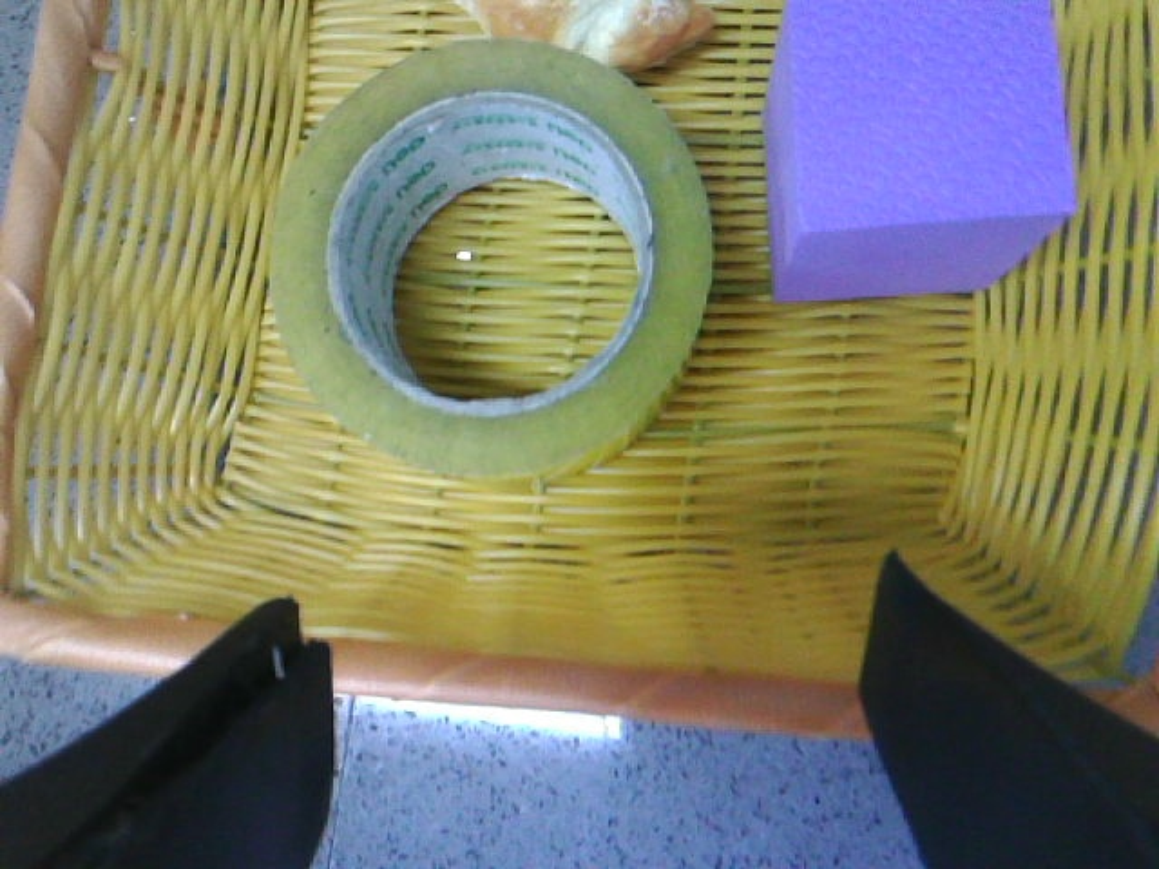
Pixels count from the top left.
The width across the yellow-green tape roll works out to 109 millimetres.
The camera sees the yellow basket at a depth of 240 millimetres.
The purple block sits 205 millimetres from the camera.
